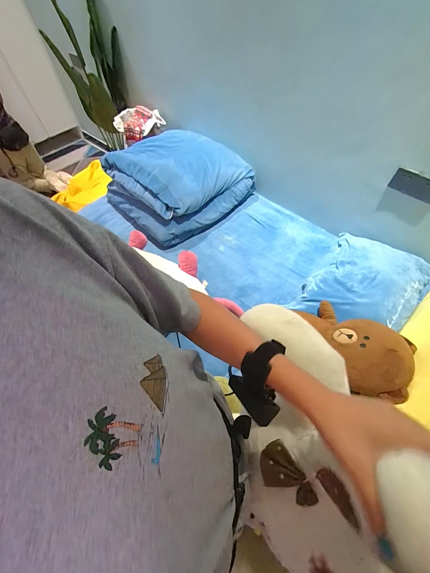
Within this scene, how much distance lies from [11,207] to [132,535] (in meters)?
0.22

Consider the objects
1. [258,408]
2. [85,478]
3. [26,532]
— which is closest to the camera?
[26,532]

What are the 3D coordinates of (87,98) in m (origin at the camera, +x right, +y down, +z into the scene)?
(-0.857, -1.260, 1.661)

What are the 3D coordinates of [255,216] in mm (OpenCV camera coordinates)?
(230, -396, 1396)

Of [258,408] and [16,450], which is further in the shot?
[258,408]

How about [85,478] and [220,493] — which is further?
[220,493]

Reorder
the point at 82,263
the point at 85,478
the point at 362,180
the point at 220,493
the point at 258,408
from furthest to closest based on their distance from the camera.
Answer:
the point at 362,180 > the point at 258,408 > the point at 220,493 > the point at 82,263 > the point at 85,478

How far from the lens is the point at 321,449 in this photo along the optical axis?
341 millimetres

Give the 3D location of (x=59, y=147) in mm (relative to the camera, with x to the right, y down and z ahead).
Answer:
(-1398, -1254, 2235)

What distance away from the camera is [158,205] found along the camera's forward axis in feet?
3.80

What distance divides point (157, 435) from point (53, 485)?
69 mm

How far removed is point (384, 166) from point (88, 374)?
48.46 inches

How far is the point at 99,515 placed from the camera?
0.483ft

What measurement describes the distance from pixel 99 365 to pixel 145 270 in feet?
0.39

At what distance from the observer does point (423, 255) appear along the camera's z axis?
106.8cm

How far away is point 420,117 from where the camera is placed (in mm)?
795

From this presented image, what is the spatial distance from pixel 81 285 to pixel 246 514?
40.2 centimetres

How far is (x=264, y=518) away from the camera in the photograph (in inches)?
16.16

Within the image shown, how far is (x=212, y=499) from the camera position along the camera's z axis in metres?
0.25

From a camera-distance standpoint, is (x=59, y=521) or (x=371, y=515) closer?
(x=59, y=521)

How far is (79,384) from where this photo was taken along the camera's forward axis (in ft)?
0.52

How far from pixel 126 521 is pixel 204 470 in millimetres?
103

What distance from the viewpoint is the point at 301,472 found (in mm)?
355
